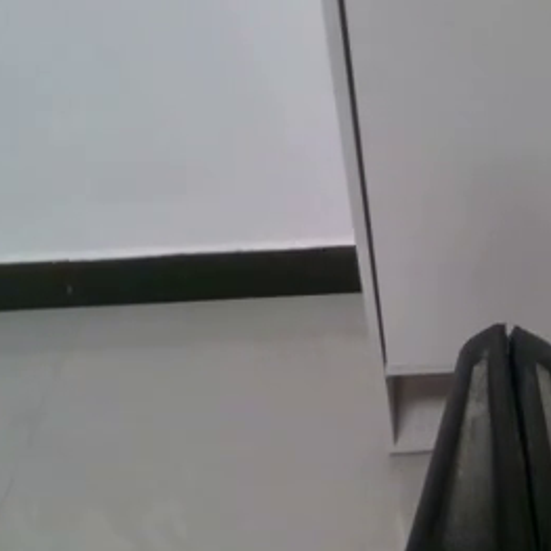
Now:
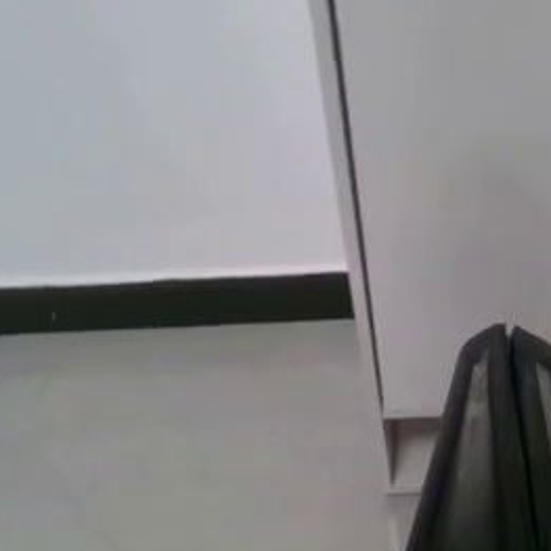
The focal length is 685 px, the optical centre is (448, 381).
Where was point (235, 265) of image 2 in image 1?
[243, 239]
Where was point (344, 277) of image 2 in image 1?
[352, 252]
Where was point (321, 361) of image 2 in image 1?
[326, 332]
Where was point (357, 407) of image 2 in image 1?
[363, 376]
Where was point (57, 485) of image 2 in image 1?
[75, 448]
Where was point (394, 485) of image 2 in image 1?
[398, 443]
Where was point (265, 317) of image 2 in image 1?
[271, 291]
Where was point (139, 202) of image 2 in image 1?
[152, 178]
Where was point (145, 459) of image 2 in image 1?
[159, 424]
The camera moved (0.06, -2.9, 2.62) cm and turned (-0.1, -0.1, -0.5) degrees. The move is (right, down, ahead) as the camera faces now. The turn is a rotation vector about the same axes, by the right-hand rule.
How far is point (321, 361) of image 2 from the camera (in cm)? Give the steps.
Match in image 1: (326, 332)
Lens distortion: small
With the camera's turn undone = (326, 332) rotated by (0.1, 0.1, 0.5) degrees = (328, 330)
Parallax in y = 330 - 361 = -31 px
Pixels from centre = 330 - 381 = -51 px
Depth = (focal length * move down - pixels from centre * move ahead) / parallax = (685 * (-2.9) - (-51) * 2.62) / (-31) = (-1986.5 - (-133.62)) / (-31) = -1852.88 / (-31) = 59.8 cm
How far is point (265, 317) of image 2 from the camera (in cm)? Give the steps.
Match in image 1: (271, 291)
Lens distortion: small
With the camera's turn undone = (271, 291) rotated by (0.1, 0.1, 0.5) degrees = (273, 288)
Parallax in y = 288 - 317 = -29 px
Pixels from centre = 288 - 381 = -93 px
Depth = (focal length * move down - pixels from centre * move ahead) / parallax = (685 * (-2.9) - (-93) * 2.62) / (-29) = (-1986.5 - (-243.66)) / (-29) = -1742.84 / (-29) = 60.1 cm
